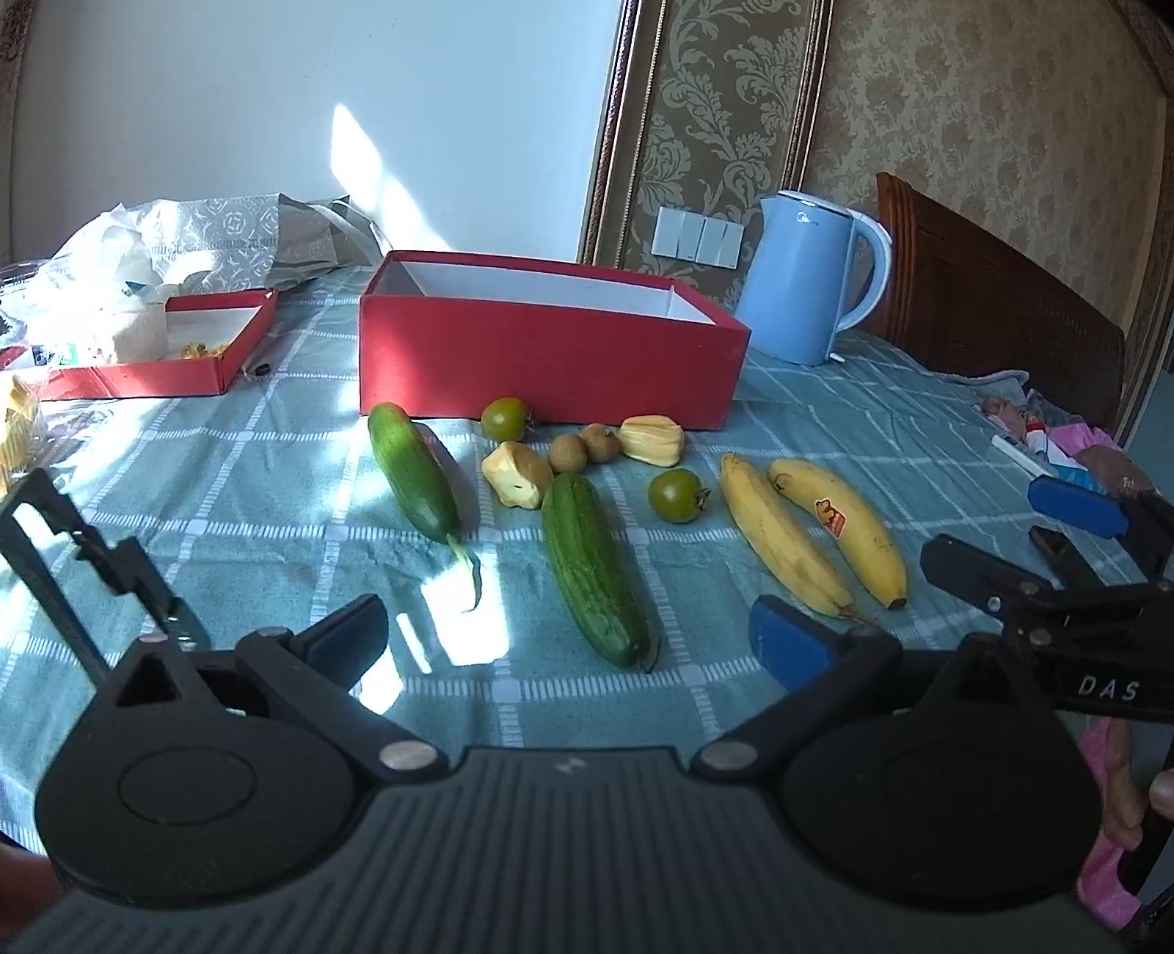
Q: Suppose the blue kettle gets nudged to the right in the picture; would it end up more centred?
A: no
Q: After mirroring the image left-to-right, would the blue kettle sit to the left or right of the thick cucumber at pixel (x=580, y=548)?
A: left
